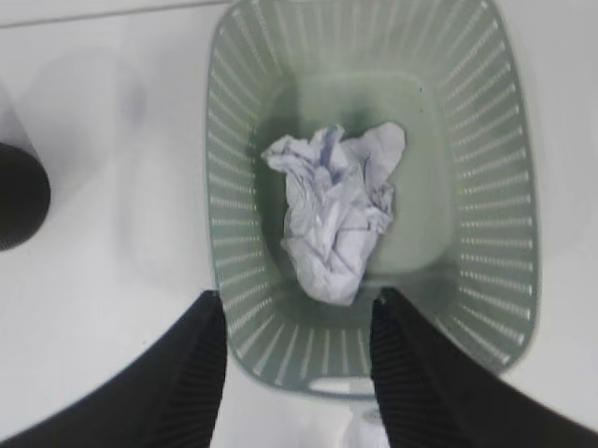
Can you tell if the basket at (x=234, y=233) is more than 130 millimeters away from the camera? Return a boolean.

true

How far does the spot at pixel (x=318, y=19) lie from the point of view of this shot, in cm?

26.9 centimeters

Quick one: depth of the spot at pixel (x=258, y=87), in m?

0.298 meters

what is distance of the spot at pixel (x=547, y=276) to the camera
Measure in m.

0.298 meters

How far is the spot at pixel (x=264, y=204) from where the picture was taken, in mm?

310 millimeters

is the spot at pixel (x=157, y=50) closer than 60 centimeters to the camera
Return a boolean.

true

